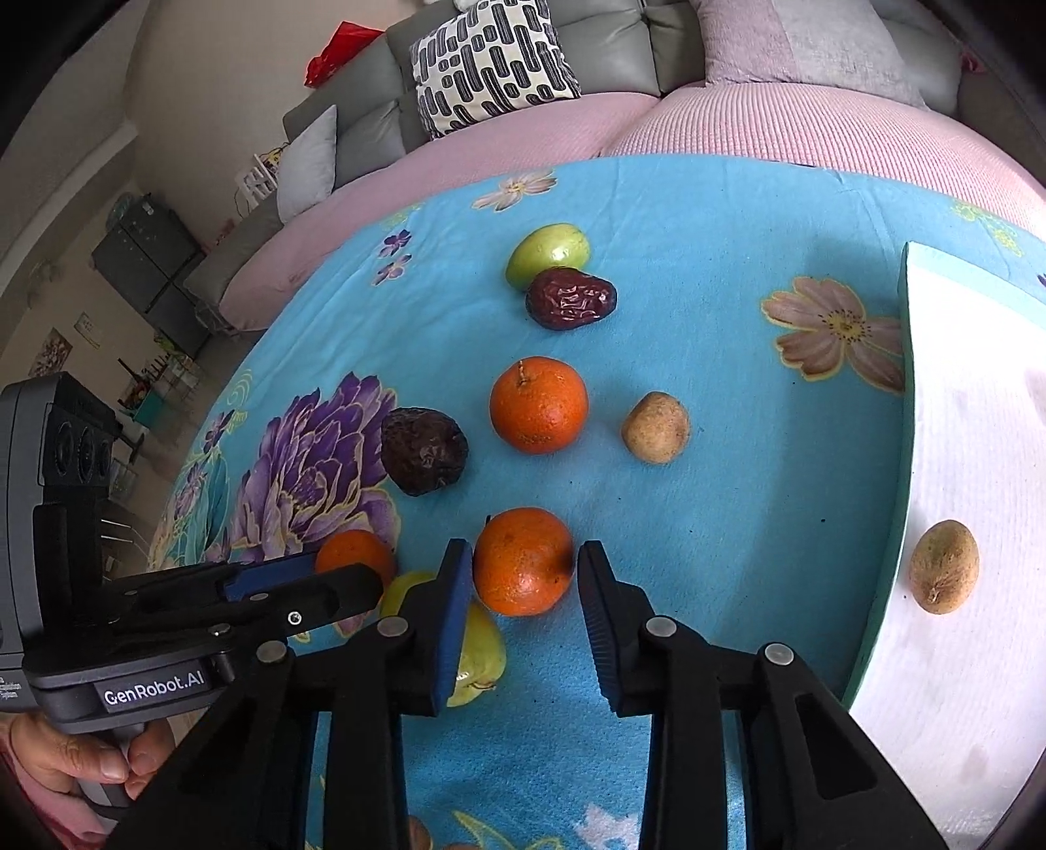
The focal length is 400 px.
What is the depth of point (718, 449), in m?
0.131
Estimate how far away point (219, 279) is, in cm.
119.8
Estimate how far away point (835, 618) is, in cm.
8.5
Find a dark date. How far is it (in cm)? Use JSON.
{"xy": [564, 299], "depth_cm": 18.1}
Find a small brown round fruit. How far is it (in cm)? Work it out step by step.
Position in the image: (655, 432)
Edges: (633, 408), (682, 450)
Size in pixels = sqrt((682 - 633)^2 + (450 - 408)^2) = 65 px
True size ≈ 2.2 cm
Distance = focal length * true size / size in pixels = 400 * 2.2 / 65 = 13.5 cm
